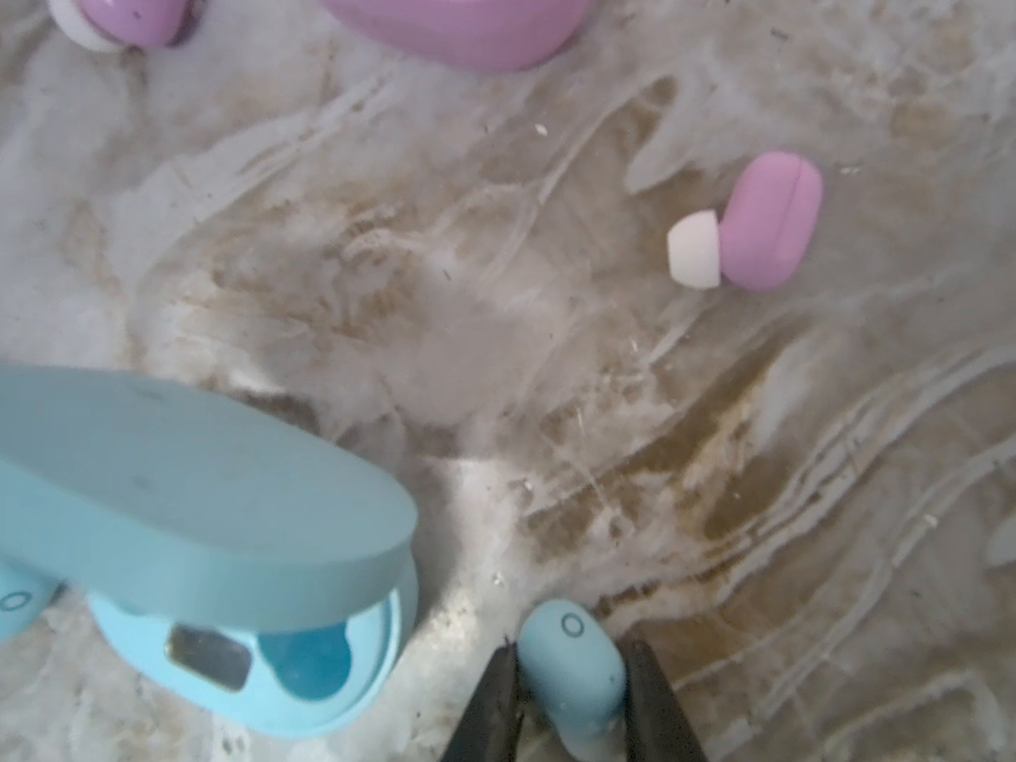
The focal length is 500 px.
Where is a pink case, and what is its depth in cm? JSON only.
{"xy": [473, 12], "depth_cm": 7.5}
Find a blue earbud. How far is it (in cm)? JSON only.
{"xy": [571, 659], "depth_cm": 8.8}
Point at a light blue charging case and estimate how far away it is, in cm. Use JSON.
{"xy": [228, 534], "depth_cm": 5.2}
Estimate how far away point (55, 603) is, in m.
0.107
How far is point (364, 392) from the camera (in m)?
0.100
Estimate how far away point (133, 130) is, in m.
0.103
